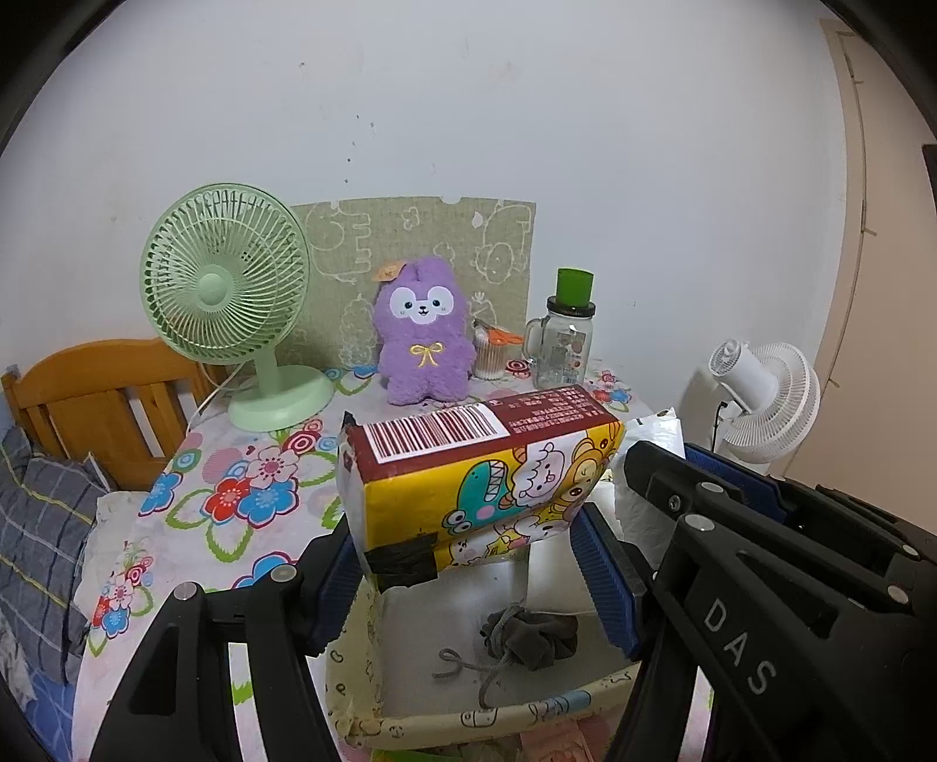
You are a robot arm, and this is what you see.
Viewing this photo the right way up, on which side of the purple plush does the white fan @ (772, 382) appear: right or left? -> right
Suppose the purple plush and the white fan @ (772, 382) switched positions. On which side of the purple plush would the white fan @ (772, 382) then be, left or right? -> left
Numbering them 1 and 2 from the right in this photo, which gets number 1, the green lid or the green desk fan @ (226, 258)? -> the green lid
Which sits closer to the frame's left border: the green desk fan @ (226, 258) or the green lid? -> the green desk fan
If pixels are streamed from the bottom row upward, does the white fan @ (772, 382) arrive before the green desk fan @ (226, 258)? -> yes
